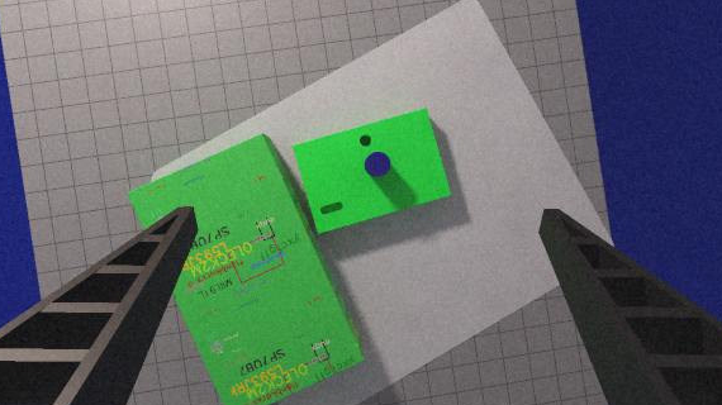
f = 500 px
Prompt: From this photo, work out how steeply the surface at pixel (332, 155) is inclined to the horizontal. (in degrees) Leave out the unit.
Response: 0

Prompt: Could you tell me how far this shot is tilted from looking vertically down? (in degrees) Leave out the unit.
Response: 4

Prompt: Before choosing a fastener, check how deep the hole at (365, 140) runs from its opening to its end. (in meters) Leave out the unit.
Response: 0.02

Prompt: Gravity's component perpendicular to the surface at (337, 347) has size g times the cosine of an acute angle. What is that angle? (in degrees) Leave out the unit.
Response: 0

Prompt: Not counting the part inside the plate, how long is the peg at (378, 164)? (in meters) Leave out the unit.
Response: 0.03

